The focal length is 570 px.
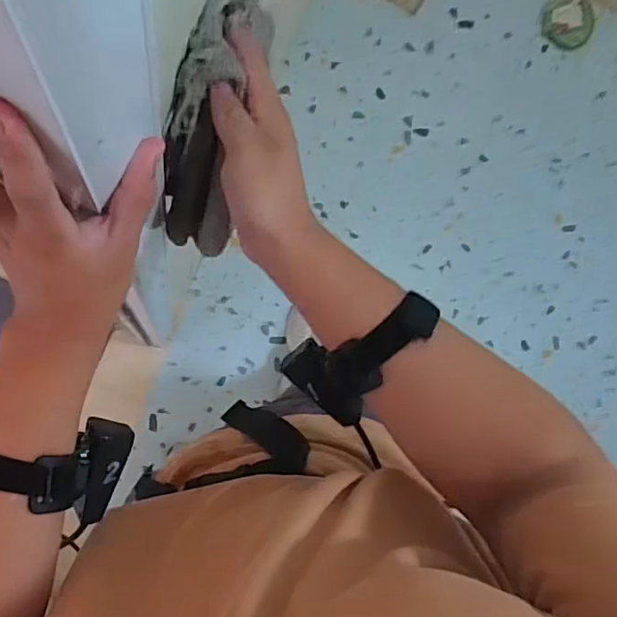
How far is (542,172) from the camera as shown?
1.569m

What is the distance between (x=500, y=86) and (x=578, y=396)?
79.5 centimetres

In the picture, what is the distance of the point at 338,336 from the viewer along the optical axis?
0.379 m

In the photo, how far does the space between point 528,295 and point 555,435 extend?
48.96 inches

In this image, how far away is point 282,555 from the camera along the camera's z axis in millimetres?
289

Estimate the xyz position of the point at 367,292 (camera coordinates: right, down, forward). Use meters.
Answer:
(0.034, -0.007, 0.374)

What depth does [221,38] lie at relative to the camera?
0.362 metres

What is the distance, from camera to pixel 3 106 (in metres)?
0.200

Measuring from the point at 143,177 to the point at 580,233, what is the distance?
1.504 meters

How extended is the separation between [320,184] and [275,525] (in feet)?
3.933

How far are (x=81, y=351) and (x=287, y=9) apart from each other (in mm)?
1341

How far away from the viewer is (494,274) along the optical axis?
152.4 centimetres

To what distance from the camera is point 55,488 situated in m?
0.311

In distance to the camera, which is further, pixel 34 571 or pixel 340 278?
pixel 340 278

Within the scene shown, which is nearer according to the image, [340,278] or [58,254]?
[58,254]

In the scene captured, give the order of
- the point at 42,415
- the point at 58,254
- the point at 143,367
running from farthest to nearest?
the point at 143,367 → the point at 42,415 → the point at 58,254

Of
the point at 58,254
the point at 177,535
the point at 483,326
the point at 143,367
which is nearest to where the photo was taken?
the point at 58,254

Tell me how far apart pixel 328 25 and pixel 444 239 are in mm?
588

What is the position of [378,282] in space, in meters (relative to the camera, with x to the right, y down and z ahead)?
(0.041, -0.013, 0.376)

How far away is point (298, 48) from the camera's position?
4.865 feet

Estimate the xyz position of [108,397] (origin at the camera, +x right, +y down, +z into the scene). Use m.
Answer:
(-0.452, 0.201, 1.209)

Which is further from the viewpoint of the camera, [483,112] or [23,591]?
[483,112]

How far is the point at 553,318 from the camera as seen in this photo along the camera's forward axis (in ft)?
5.047
